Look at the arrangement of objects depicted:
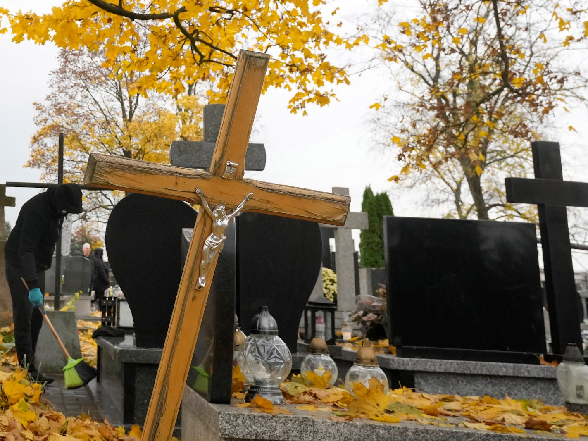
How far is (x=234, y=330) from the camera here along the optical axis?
3.23 metres

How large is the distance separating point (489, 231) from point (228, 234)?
3.54 metres

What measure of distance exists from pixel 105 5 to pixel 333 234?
9260mm

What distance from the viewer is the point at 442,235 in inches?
227

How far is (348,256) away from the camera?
12.6 metres

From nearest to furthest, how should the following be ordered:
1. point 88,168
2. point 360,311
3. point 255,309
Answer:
point 88,168, point 255,309, point 360,311

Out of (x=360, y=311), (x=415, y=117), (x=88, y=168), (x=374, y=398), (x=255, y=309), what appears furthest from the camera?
(x=415, y=117)

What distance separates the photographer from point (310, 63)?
8.09 m

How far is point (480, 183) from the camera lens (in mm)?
19946

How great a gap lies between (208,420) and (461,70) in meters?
10.0

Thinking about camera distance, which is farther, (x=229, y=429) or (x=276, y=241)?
(x=276, y=241)

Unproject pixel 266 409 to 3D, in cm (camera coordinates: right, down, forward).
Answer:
(-13, 89, 281)

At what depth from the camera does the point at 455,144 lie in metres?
12.5

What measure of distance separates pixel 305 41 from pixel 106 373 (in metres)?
4.53

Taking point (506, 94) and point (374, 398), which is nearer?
point (374, 398)

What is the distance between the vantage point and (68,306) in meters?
11.5

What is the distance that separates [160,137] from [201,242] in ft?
60.4

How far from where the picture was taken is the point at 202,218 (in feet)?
8.93

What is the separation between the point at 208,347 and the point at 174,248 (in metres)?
2.13

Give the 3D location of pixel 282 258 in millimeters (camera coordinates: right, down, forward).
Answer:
(-105, 334, 5179)

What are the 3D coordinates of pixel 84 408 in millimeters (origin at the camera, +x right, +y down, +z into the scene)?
(-1801, 1609, 5089)

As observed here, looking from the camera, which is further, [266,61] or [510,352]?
[510,352]

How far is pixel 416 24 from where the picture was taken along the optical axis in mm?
9825
